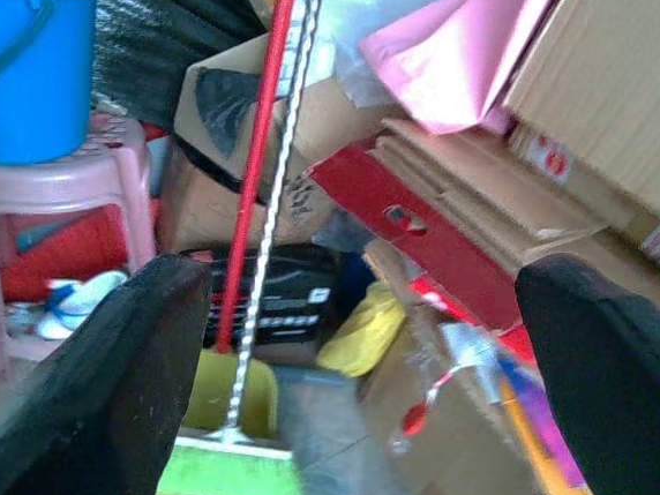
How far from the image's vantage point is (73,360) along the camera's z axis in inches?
2.42

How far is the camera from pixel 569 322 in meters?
0.08

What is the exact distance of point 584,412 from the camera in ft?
0.26

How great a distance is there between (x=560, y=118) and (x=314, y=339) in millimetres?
668

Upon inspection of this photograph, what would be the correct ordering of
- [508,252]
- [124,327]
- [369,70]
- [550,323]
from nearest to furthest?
1. [124,327]
2. [550,323]
3. [508,252]
4. [369,70]

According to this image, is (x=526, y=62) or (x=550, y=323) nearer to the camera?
(x=550, y=323)

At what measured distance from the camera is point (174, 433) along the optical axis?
0.08m

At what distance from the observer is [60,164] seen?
2.224 ft

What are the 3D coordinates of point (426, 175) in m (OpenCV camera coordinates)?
(0.104, -0.079, 0.511)

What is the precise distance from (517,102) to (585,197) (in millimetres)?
127

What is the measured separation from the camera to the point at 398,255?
0.52m

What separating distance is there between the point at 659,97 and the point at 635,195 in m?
0.09

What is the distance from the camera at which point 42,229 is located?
85.8 cm

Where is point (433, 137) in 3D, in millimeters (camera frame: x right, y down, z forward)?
(116, -125, 531)

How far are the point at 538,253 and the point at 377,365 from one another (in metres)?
0.52

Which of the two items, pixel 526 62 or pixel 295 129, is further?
pixel 295 129

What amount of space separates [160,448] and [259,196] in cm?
68.1

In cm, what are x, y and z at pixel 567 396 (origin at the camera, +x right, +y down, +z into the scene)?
(4.3, 2.7, 8.6)

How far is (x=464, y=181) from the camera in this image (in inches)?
18.96

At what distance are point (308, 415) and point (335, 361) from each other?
119 millimetres

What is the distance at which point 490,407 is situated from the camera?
0.46 m

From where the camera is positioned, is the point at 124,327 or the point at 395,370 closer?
the point at 124,327

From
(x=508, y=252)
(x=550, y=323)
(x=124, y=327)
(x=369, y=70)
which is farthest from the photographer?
(x=369, y=70)
